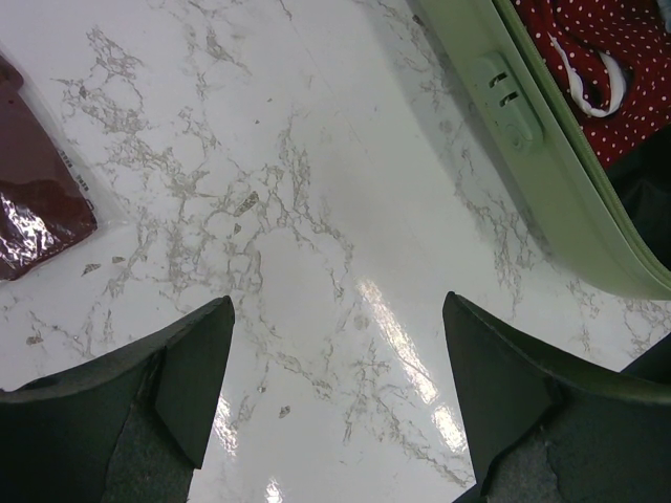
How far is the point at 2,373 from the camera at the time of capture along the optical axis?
288mm

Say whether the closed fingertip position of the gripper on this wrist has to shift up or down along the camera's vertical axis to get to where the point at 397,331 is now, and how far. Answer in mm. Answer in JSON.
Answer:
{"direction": "down", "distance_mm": 48}

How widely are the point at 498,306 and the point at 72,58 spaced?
411mm

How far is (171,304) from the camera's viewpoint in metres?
0.315

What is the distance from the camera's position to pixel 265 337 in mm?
326

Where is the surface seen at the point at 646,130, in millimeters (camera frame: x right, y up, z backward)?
(260, 104, -346)

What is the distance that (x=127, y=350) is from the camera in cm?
9.5

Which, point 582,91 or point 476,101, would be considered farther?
point 476,101

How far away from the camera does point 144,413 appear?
0.083 metres

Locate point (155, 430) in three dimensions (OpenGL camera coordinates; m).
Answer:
(-0.040, -0.038, -0.088)

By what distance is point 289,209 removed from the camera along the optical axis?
0.341 m

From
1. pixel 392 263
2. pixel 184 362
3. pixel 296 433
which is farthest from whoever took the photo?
pixel 392 263

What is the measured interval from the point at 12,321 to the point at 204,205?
159mm

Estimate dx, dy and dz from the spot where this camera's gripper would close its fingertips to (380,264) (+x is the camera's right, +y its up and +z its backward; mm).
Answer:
(34, 9, -201)

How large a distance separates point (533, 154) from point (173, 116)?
0.283 m

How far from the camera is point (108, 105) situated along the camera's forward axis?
1.061 feet

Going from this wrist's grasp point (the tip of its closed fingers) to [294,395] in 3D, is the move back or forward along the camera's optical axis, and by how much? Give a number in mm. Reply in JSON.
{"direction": "forward", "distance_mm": 175}

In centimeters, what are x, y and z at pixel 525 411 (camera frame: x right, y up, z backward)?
(3.8, -3.2, -8.3)

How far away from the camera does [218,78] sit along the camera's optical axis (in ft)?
1.124

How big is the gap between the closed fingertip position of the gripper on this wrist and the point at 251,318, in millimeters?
192

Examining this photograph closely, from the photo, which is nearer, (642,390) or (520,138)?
(642,390)

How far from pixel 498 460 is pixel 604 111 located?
288 mm

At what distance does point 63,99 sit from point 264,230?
186 mm

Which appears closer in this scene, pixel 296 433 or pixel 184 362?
pixel 184 362

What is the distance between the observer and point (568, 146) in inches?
10.54

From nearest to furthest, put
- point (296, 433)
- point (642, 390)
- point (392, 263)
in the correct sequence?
point (642, 390), point (296, 433), point (392, 263)
